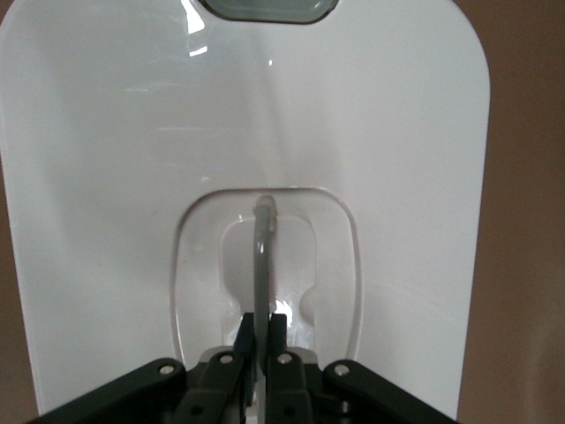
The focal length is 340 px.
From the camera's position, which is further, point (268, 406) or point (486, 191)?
point (486, 191)

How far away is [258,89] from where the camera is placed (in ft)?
0.51

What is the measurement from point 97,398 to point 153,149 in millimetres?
102

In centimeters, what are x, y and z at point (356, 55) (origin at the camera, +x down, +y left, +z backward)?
(-7.2, -3.2, -15.4)

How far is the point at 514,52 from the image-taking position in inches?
15.09

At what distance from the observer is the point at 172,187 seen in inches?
6.30

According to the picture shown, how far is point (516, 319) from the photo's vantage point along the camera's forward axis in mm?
439

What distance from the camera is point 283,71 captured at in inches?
6.08

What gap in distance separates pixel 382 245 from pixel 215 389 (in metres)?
0.11

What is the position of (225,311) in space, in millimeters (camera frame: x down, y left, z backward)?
(47, 30, -170)

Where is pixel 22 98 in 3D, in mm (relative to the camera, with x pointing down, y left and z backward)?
(-47, 106, -137)

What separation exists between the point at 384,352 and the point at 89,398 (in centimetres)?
14.3

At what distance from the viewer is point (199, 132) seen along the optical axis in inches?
6.09

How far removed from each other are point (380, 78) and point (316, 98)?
3.1cm

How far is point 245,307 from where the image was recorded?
168 millimetres

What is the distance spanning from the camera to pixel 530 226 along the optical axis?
1.373ft

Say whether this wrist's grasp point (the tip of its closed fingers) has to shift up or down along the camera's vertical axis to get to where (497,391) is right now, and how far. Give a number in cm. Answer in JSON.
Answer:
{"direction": "down", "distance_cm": 17.5}

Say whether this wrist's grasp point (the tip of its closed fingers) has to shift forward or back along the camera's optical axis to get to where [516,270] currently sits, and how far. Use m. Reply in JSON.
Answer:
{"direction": "forward", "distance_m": 0.264}

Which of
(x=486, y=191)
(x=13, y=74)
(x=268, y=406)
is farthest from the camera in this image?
(x=486, y=191)

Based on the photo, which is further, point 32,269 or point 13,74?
point 32,269

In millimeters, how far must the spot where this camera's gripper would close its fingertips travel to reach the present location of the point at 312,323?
28

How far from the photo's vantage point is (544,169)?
407mm

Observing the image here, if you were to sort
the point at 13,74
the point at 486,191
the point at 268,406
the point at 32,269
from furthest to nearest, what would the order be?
the point at 486,191
the point at 32,269
the point at 13,74
the point at 268,406

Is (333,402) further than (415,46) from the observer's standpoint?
No

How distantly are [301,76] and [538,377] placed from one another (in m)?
0.53

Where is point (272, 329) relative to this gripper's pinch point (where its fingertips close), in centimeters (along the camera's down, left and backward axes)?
(-1.4, -0.5, 2.1)

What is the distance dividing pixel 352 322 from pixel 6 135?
6.99 inches
